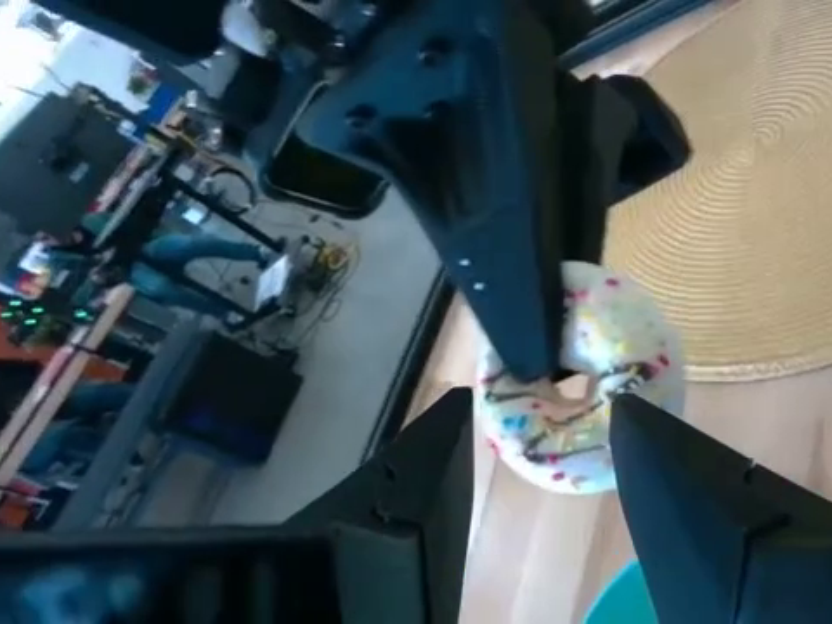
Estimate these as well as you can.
Prompt: Measure the sideways offset of the white sprinkled donut at column 550, row 435 from the jaws.
Response: right by 1 mm

Prompt: Along the tool's pointing axis, how far past the tip is the white sprinkled donut at column 550, row 435?
Response: 9 mm

Prompt: quick one: wrist camera frame, up or down for the fingers to point at the white sprinkled donut at column 550, row 435
[A] down
[B] up
Response: [A]

